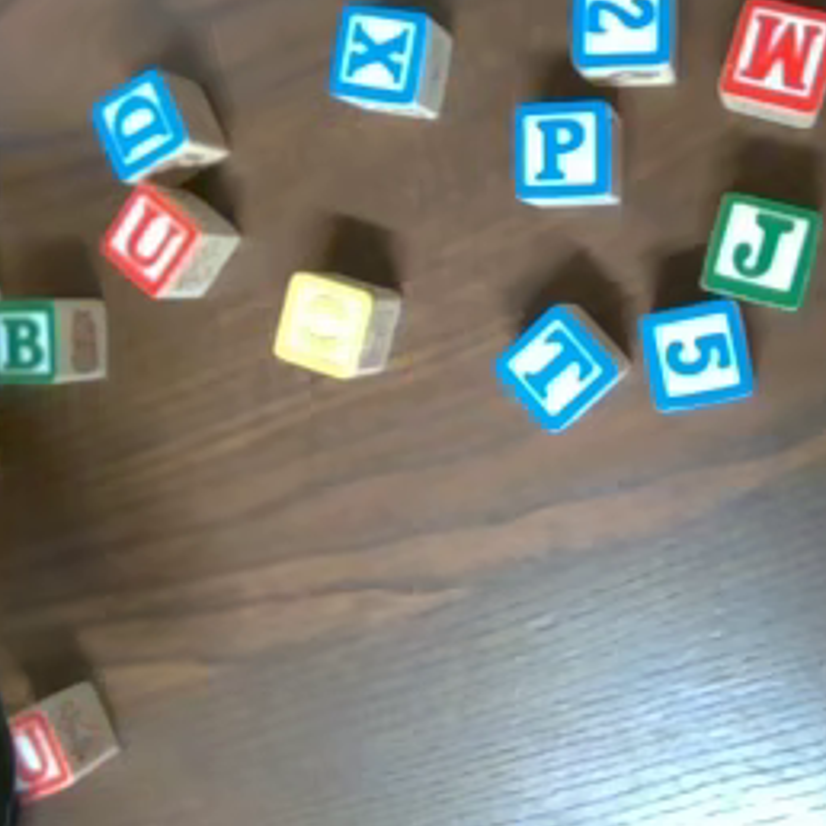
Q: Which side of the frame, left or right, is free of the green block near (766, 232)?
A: left
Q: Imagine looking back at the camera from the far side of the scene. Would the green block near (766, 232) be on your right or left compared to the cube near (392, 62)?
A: left
